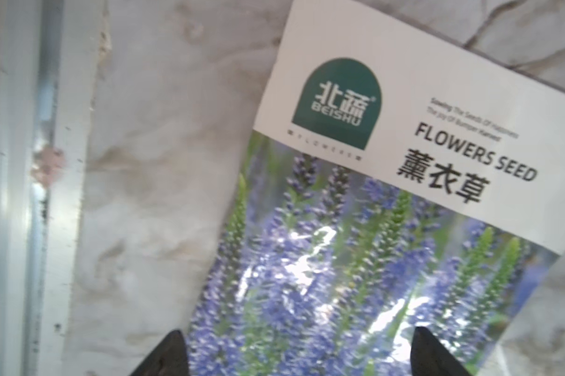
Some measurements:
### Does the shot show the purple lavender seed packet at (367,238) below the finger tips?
no

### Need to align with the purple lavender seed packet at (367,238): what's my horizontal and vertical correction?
right: 2.4 cm, then up: 1.6 cm

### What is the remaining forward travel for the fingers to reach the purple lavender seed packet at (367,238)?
2.7 cm

